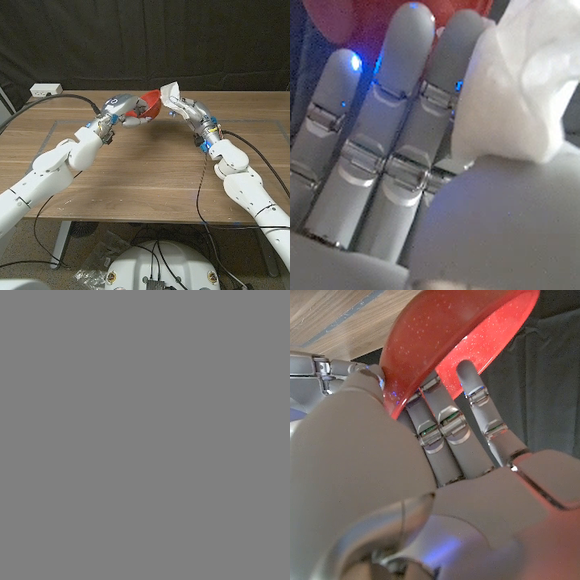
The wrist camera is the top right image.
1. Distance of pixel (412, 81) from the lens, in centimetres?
Its depth is about 11.7 centimetres.
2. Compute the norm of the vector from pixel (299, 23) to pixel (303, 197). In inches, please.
About 21.9 inches apart.
